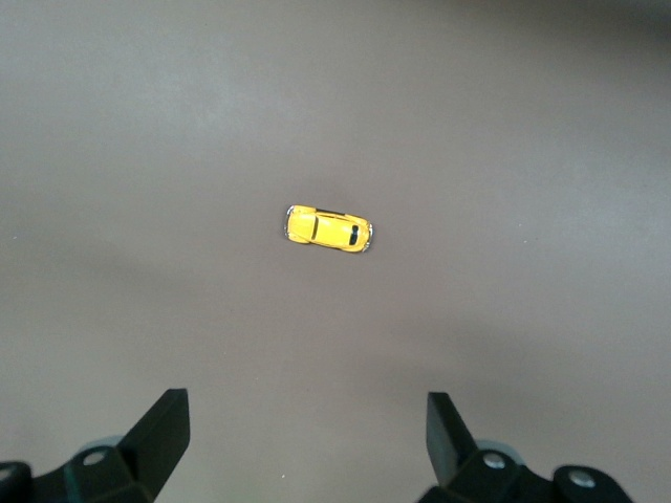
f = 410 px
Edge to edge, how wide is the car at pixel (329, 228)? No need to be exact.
Best guess: 5 cm.
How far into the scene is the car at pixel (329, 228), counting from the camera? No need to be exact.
Around 50 cm.
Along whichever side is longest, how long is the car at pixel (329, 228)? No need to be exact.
Around 11 cm long.
